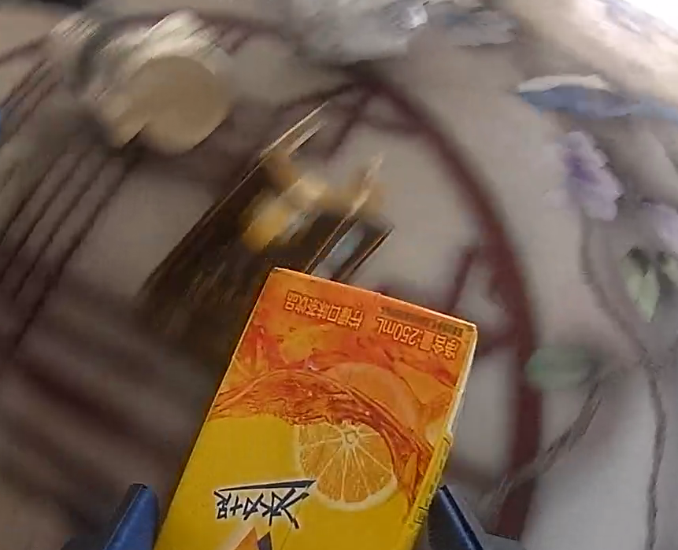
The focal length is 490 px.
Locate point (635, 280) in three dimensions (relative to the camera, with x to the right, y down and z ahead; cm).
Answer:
(13.1, -0.4, 18.6)

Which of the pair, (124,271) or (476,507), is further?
(124,271)

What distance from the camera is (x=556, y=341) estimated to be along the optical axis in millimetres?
170

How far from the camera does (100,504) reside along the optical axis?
0.445ft

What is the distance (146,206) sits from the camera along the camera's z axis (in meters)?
0.191

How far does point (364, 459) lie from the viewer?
10.0 centimetres

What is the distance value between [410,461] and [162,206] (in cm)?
14.5

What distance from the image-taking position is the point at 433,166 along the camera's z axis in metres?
0.204

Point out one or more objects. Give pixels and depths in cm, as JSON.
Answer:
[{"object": "cup", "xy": [164, 94], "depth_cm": 17.4}, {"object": "yellow lemon tea carton", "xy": [307, 527], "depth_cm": 9.4}]

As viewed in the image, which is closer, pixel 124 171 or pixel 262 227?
pixel 262 227

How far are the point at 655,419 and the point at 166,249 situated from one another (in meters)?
0.206

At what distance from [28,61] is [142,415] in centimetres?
25.6

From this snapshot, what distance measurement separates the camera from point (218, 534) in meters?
0.097

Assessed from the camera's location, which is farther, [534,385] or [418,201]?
[418,201]

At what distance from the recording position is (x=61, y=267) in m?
0.177

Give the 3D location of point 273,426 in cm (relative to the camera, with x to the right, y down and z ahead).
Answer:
(-1.5, 3.5, 10.8)

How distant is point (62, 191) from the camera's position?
0.642 feet

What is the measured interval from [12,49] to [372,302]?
1.062ft
